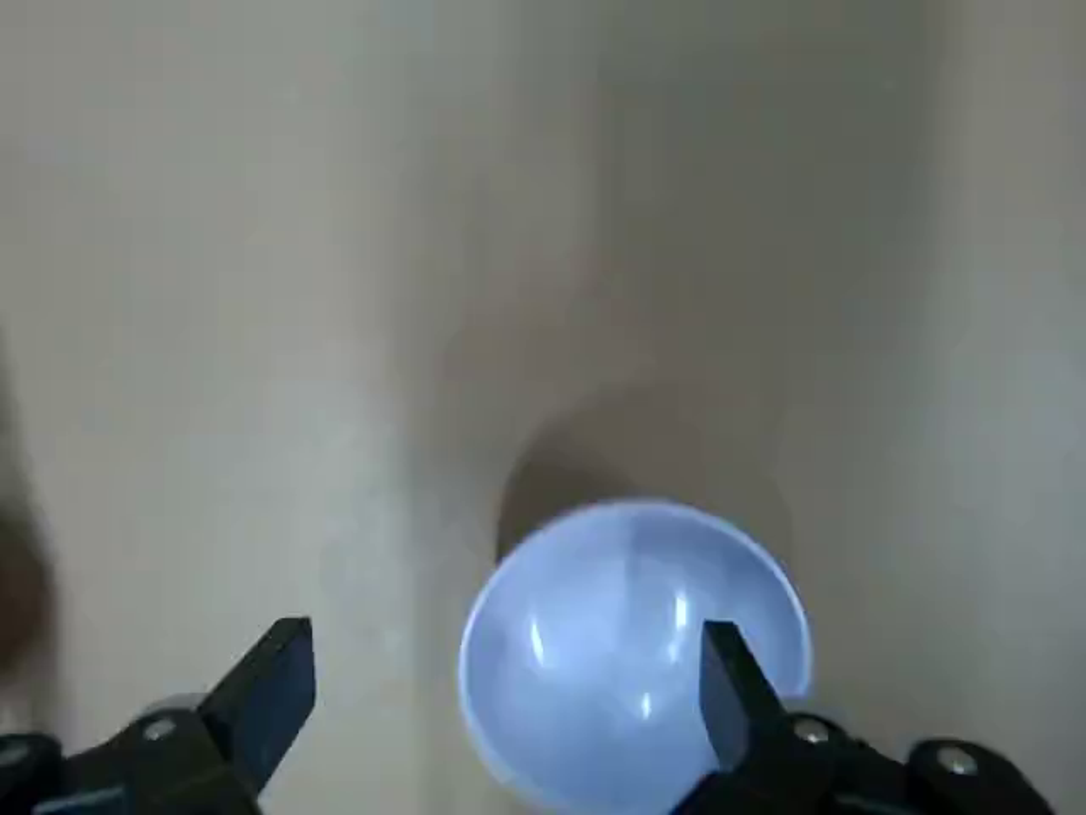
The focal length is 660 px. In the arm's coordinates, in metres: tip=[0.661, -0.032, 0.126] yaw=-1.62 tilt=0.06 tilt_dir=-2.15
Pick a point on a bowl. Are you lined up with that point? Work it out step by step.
Bowl: at (582, 632)
Spot straight below the gripper: (516, 490)
Error right in the picture ≈ 0.028 m
Error up in the picture ≈ -0.059 m
Picture right, in the arm's axes = (cos(yaw), sin(yaw)) = (cos(-1.62), sin(-1.62)) = (-0.049, -0.999)
Picture up, in the arm's axes = (-sin(yaw), cos(yaw)) = (0.999, -0.049)
Move = error right × picture right + error up × picture up = 0.028 × (-0.049, -0.999) + (-0.059) × (0.999, -0.049) = (-0.060, -0.025) m
Goal = tip + move = (0.661, -0.032) + (-0.060, -0.025) = (0.601, -0.057) m
Length of the move = √((-0.060)² + (-0.025)²) = 0.065 m
Lined up (within 0.02 m)? 0.065 ≥ 0.02, so no
